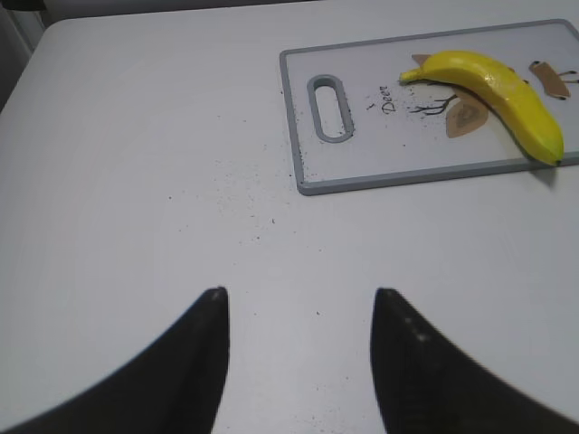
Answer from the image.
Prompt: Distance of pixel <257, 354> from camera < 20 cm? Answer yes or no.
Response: No.

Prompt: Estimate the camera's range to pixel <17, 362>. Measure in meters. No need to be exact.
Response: 0.34 m.

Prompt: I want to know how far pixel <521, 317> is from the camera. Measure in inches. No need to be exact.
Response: 13 in.

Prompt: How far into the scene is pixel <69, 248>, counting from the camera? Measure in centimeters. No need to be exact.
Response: 40 cm.

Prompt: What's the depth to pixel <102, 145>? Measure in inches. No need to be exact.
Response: 19 in.

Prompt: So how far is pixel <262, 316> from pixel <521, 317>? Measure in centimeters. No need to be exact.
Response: 20 cm.

